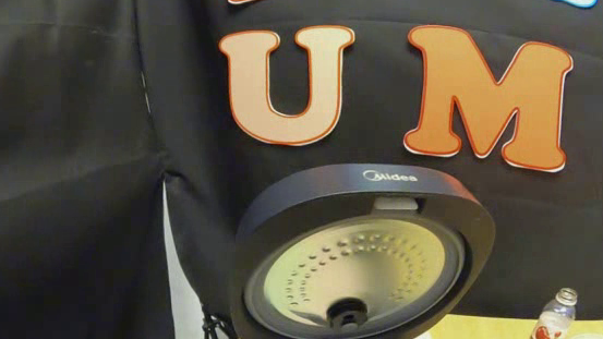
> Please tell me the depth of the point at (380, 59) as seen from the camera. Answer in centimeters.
The point at (380, 59) sits about 69.0cm away.
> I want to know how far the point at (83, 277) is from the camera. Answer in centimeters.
I'd estimate 64.5cm.
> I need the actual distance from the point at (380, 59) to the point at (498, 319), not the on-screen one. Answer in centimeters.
Best guess: 71.1cm.
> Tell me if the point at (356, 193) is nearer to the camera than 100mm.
No
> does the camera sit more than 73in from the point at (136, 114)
No
